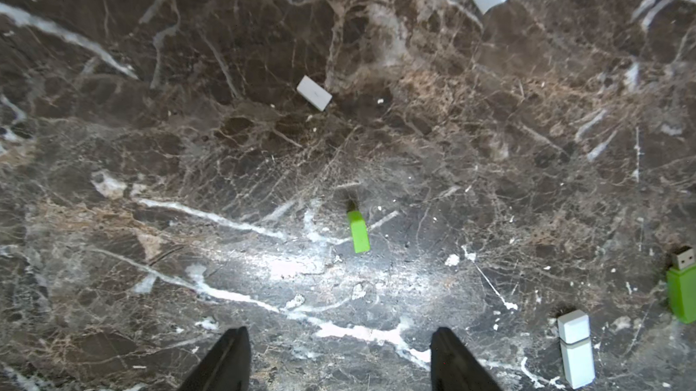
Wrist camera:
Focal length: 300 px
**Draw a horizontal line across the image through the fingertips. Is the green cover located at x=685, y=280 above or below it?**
The green cover located at x=685, y=280 appears above the fingertips in the image.

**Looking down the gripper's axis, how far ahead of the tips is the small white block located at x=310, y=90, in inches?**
Roughly 3.2 in ahead of the tips.

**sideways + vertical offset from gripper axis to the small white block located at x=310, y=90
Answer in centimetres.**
You'd move 1.3 cm to the left and 5.9 cm up.

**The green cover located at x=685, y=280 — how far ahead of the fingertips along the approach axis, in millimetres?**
The green cover located at x=685, y=280: 88 mm.

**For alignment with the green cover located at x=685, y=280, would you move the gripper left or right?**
The answer is right.

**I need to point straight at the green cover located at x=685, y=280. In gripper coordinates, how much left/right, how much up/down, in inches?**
To center the green cover located at x=685, y=280 on the tool axis, the gripper moves 9.4 in to the right and 2.5 in down.

